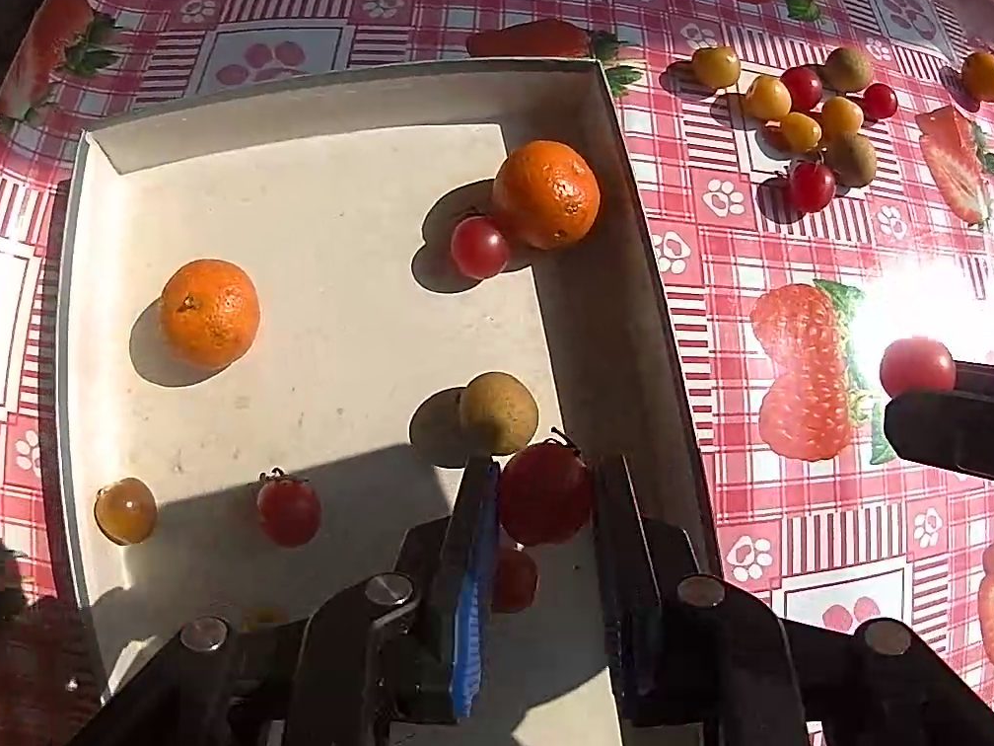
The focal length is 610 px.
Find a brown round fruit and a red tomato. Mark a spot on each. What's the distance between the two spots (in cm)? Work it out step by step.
Brown round fruit: pixel (497, 411), depth ≈ 18.8 cm
Red tomato: pixel (541, 498), depth ≈ 11.5 cm
Gap across the image ≈ 1.5 cm
Depth gap = 18.8 − 11.5 = 7.3 cm
Distance = √(gap across the image² + depth gap²) = √(1.5² + 7.3²) = 7.5 cm
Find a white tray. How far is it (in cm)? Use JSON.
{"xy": [344, 257], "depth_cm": 21.9}
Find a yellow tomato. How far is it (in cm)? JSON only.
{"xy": [125, 510], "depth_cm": 16.2}
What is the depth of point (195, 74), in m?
0.232
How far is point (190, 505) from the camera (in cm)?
18.3
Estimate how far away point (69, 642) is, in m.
0.157
